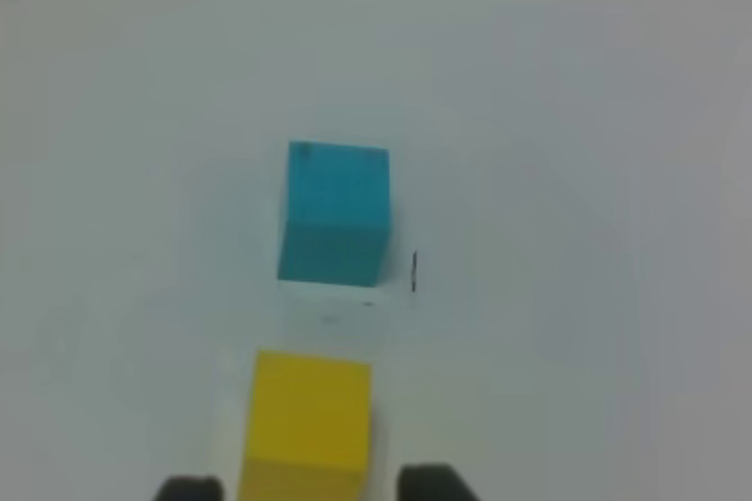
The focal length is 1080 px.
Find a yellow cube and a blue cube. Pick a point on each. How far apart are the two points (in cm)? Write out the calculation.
Yellow cube: pixel (306, 424), depth ≈ 35.7 cm
Blue cube: pixel (332, 209), depth ≈ 41.1 cm
Difference in the image plane ≈ 7.5 cm
Depth difference = 41.1 − 35.7 = 5.4 cm
Distance = √(difference in the image plane² + depth difference²) = √(7.5² + 5.4²) = 9.2 cm
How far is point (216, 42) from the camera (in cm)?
52.1
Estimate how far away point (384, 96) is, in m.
0.50
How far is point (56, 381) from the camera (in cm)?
39.7
